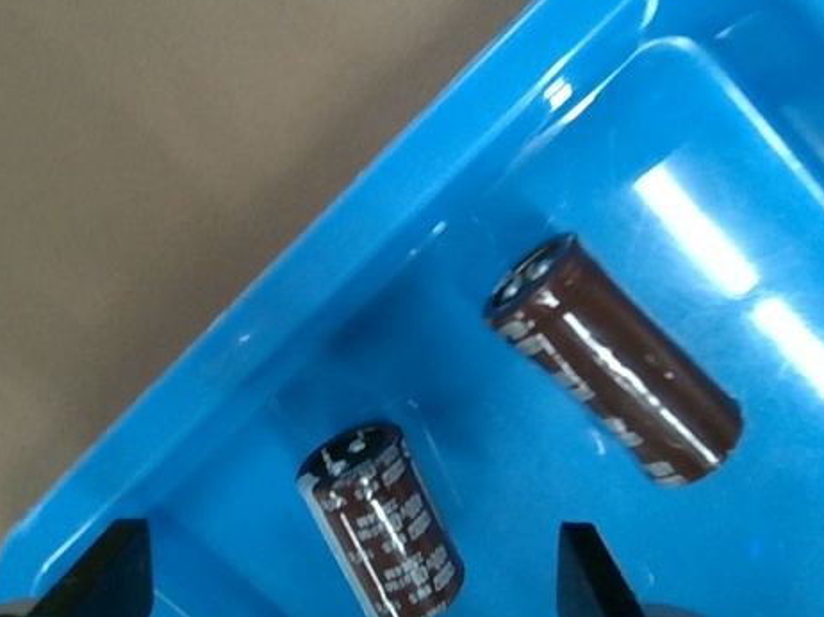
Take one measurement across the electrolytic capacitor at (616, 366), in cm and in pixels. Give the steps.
Physical size ≈ 2.4 cm
Edges: (582, 401), (656, 326)
Size in the image = √((656 − 582)² + (401 − 326)²) = 105 px
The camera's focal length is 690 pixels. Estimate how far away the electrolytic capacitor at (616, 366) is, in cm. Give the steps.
Depth = focal length × physical size / size in the image = 690 × 2.4 / 105 = 15.8 cm
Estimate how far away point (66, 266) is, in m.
0.189
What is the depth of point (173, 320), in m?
0.191
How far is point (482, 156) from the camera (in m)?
0.145
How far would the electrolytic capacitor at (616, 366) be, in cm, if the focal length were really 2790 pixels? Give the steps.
Depth = focal length × physical size / size in the image = 2790 × 2.4 / 105 = 63.8 cm
